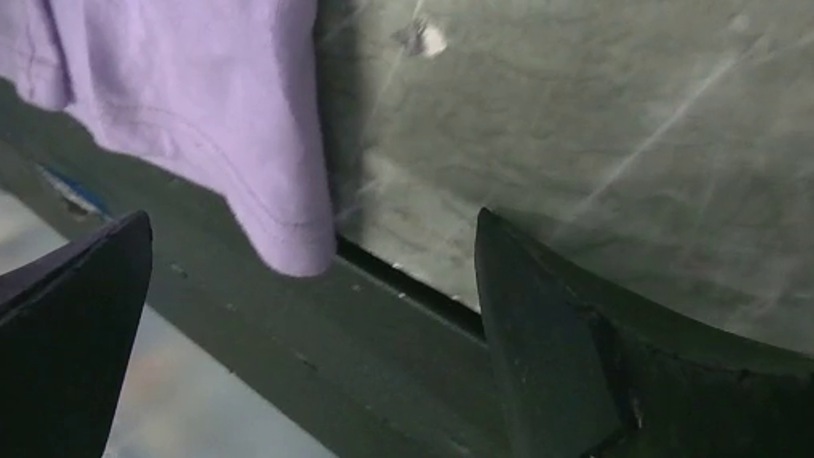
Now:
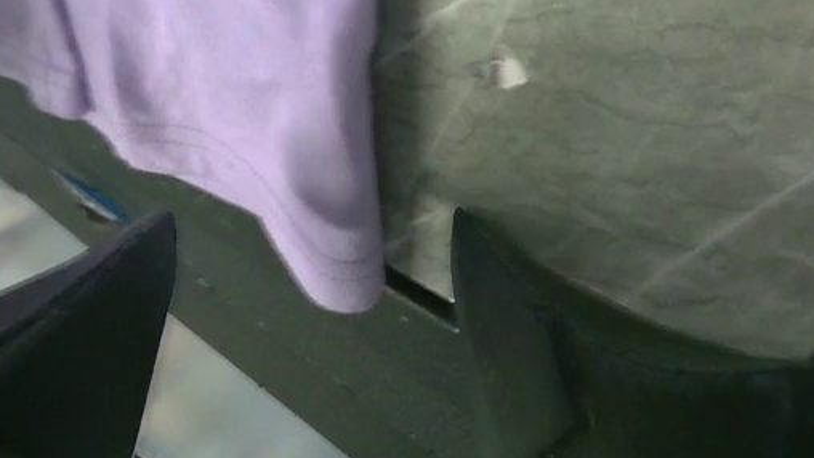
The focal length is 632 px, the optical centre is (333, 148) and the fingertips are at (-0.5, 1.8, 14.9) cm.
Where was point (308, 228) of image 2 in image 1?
[263, 197]
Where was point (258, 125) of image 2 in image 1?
[219, 101]
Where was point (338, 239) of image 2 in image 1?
[289, 203]
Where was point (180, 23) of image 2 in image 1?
[149, 7]
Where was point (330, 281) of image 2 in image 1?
[282, 244]
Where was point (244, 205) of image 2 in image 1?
[211, 185]
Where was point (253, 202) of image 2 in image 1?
[218, 180]
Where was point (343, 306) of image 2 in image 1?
[295, 270]
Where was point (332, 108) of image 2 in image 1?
[277, 73]
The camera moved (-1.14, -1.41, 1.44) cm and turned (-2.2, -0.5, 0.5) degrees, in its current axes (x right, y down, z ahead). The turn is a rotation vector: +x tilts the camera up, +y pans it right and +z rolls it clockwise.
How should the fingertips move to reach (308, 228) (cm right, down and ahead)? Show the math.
In image 1: (263, 197)
Lens distortion: small
Without the rotation = (263, 197) rotated by (2.2, 0.5, -0.5) degrees = (269, 173)
Shift in y = 173 - 228 = -55 px
Pixels from centre = 173 - 148 = 25 px
Depth = (focal length * move down - pixels from centre * move ahead) / shift = (632 * (-1.41) - 25 * 1.44) / (-55) = (-891.12 - 36) / (-55) = -927.12 / (-55) = 16.9 cm
Right of the camera = (x - centre x) * depth / focal length = (308 - 333) * 16.9 / 632 = -0.7 cm
Down from the camera = (y - centre y) * depth / focal length = (228 - 148) * 16.9 / 632 = 2.1 cm
From the fingertips = (right, down, depth) - fingertips = (-0.7, 2.1, 16.9) - (-0.5, 1.8, 14.9) = (-0.2, 0.3, 2.0) cm
Between the fingers? maybe
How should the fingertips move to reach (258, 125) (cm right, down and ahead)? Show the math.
In image 1: (219, 101)
Lens distortion: small
Without the rotation = (219, 101) rotated by (2.2, 0.5, -0.5) degrees = (224, 78)
Shift in y = 78 - 125 = -47 px
Pixels from centre = 78 - 148 = -70 px
Depth = (focal length * move down - pixels from centre * move ahead) / shift = (632 * (-1.41) - (-70) * 1.44) / (-47) = (-891.12 - (-100.8)) / (-47) = -790.32 / (-47) = 16.8 cm
Right of the camera = (x - centre x) * depth / focal length = (258 - 333) * 16.8 / 632 = -2.0 cm
Down from the camera = (y - centre y) * depth / focal length = (125 - 148) * 16.8 / 632 = -0.6 cm
From the fingertips = (right, down, depth) - fingertips = (-2.0, -0.6, 16.8) - (-0.5, 1.8, 14.9) = (-1.5, -2.4, 1.9) cm
Between the fingers? no
